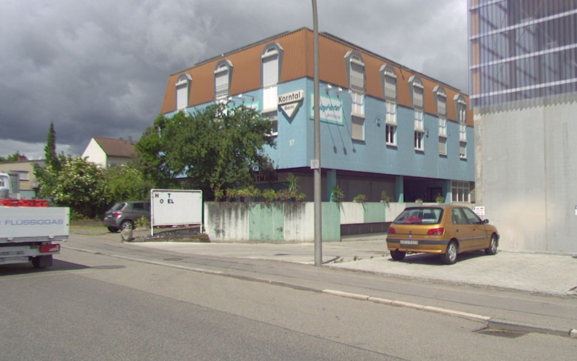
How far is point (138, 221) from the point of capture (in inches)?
869

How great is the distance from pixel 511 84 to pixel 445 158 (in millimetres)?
15751

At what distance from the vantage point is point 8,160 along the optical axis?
82.5 meters

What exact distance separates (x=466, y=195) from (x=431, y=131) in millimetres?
8767

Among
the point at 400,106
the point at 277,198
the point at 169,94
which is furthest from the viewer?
the point at 169,94

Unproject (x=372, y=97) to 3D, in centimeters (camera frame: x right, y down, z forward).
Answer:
(550, -526, 3015)

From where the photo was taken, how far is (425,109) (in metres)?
35.0

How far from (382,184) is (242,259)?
2394 centimetres

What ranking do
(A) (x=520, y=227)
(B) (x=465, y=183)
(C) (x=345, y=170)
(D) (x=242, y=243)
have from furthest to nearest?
(B) (x=465, y=183) > (C) (x=345, y=170) > (D) (x=242, y=243) > (A) (x=520, y=227)

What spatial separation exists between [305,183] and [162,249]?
45.4 feet

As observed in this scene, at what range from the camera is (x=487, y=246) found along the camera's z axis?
12121 millimetres

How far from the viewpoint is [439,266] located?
10.6 m

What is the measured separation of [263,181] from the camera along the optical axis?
99.1 feet

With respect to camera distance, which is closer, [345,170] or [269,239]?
[269,239]

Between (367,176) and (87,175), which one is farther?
(87,175)

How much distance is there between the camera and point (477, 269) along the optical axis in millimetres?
10075

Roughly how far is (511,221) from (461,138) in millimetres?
23580

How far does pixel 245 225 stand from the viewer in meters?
22.4

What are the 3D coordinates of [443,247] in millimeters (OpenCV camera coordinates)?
(3557, 1480, 10401)

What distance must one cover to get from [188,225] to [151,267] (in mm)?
8506

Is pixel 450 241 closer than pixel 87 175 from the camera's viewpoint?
Yes

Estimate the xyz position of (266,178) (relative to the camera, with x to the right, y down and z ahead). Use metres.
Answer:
(-1.35, -0.14, 30.24)

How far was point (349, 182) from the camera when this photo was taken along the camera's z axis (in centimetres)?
3292
